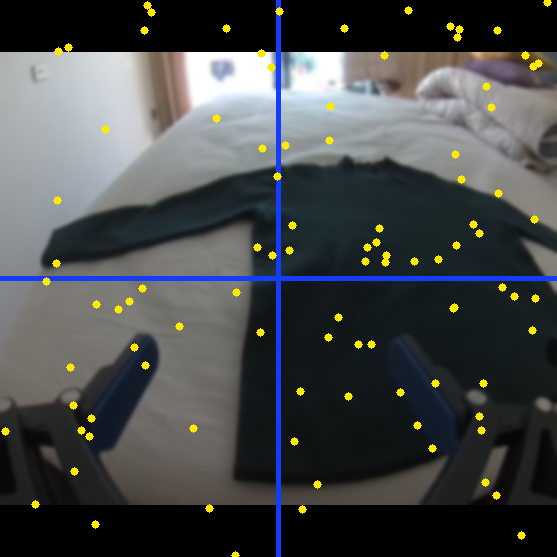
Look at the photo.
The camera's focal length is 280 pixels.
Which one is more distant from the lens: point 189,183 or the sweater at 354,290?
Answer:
point 189,183
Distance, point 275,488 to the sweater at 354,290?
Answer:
approximately 231 mm
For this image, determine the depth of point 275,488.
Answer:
approximately 178 mm
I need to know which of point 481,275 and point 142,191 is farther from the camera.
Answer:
point 142,191
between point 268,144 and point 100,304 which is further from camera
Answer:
point 268,144
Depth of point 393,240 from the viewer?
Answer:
approximately 388 mm
